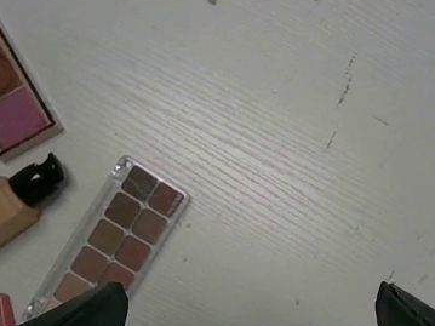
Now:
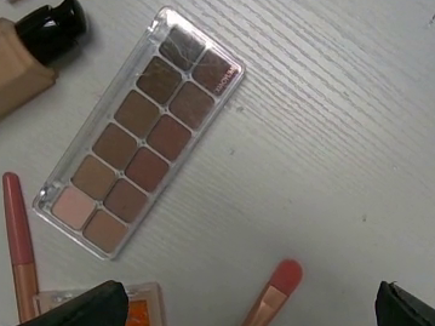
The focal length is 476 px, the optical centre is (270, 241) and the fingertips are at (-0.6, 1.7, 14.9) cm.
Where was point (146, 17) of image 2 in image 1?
[110, 164]
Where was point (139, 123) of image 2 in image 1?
[108, 244]
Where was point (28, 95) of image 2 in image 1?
[18, 230]
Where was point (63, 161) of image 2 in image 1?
[47, 280]
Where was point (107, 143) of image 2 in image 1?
[82, 262]
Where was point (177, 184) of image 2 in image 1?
[142, 290]
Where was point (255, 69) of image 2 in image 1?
[197, 194]
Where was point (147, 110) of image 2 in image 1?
[114, 234]
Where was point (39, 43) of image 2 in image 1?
[27, 191]
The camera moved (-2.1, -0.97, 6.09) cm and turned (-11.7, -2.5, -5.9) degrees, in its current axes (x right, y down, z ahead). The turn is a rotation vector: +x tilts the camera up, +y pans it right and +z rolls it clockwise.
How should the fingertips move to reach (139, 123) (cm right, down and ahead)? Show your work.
Same point in image 1: (108, 244)
Lens distortion: small
Without the rotation = (108, 244) rotated by (11.7, 2.5, 5.9) degrees = (133, 130)
Shift in y = 130 − 123 = 7 px, too small to triangulate
Depth ≈ 25.6 cm
Right of the camera = (x − centre x) × depth / focal length = (139 − 270) × 25.6 / 476 = -7.0 cm
Down from the camera = (y − centre y) × depth / focal length = (123 − 241) × 25.6 / 476 = -6.3 cm
Offset = (right, down, depth) − fingertips = (-7.0, -6.3, 25.6) − (-0.6, 1.7, 14.9) = (-6.4, -8.0, 10.7) cm
Is that point where the fingertips would close? no
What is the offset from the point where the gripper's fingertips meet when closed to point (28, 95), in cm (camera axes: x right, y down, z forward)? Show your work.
Same point in image 1: (18, 230)
Lens distortion: small
Without the rotation = (18, 230) rotated by (11.7, 2.5, 5.9) degrees = (44, 107)
Shift in x = 44 − 28 = 16 px
Pixels from centre = 44 − 270 = -226 px
Depth = (focal length × move right − pixels from centre × move ahead) / shift = (476 × (-2.1) − (-226) × 6.09) / 16 = (-999.6 − (-1376.34)) / 16 = 376.74 / 16 = 23.5 cm
Right of the camera = (x − centre x) × depth / focal length = (28 − 270) × 23.5 / 476 = -11.9 cm
Down from the camera = (y − centre y) × depth / focal length = (95 − 241) × 23.5 / 476 = -7.2 cm
Offset = (right, down, depth) − fingertips = (-11.9, -7.2, 23.5) − (-0.6, 1.7, 14.9) = (-11.3, -8.9, 8.6) cm
Is that point where the fingertips would close? no
